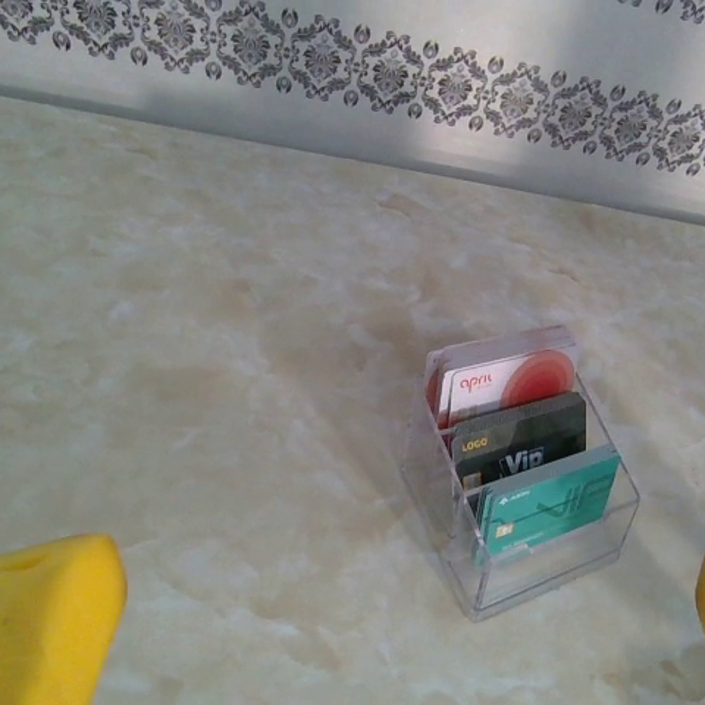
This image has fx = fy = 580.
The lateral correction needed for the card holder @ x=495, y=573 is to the right.
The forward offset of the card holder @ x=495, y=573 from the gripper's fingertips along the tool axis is 0.152 meters.
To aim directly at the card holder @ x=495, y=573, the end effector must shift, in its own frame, down.
